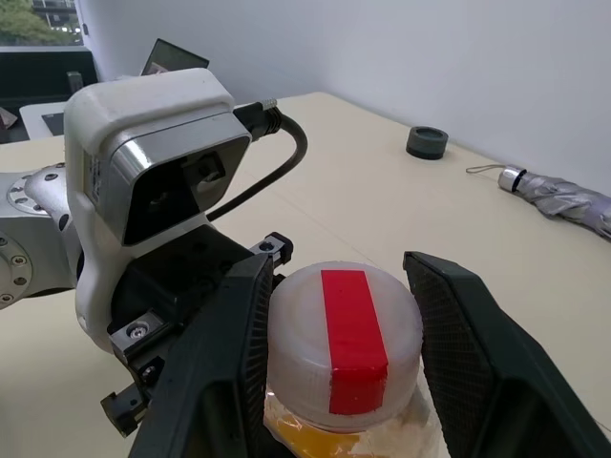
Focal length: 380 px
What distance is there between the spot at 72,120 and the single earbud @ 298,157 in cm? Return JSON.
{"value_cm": null}
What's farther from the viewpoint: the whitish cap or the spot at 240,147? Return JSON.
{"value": "spot at 240,147"}
